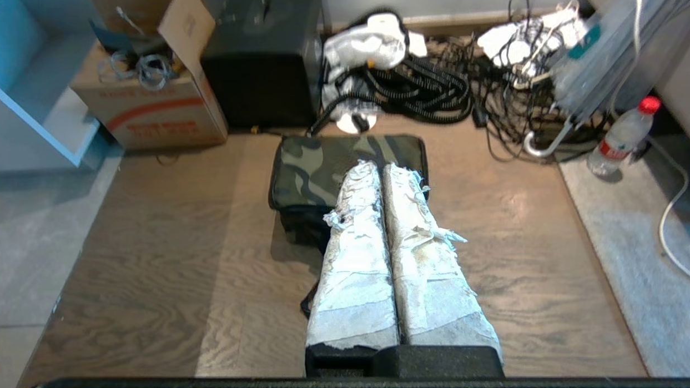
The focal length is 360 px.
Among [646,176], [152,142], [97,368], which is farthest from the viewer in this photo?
[152,142]

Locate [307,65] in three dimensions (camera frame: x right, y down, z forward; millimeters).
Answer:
(-93, -318, 889)

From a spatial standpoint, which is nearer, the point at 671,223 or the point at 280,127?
the point at 671,223

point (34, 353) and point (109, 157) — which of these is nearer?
point (34, 353)

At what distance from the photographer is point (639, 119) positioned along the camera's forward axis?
0.732m

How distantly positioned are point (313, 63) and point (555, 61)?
59.7cm

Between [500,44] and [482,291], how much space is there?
760mm

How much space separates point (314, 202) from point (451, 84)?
1.935 feet

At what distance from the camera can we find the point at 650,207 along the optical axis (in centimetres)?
81.2

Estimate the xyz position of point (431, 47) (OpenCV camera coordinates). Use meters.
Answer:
(0.291, -0.494, 1.206)

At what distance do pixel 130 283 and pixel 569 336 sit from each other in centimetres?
94.0

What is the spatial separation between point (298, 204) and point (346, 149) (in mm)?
161

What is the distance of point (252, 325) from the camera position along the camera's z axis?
2.439ft

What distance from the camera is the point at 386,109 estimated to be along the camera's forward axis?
1051mm

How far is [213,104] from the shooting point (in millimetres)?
959

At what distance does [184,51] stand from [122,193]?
42.3cm

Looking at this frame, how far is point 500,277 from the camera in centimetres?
75.4

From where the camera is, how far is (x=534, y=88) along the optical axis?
994 millimetres

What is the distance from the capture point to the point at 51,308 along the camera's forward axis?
2.619ft

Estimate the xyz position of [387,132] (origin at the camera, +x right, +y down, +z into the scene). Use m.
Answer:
(0.121, -0.173, 1.013)

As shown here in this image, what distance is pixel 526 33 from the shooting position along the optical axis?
107.9cm

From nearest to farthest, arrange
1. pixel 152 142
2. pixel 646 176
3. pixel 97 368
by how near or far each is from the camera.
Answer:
pixel 97 368 → pixel 646 176 → pixel 152 142

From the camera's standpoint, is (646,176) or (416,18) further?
(416,18)
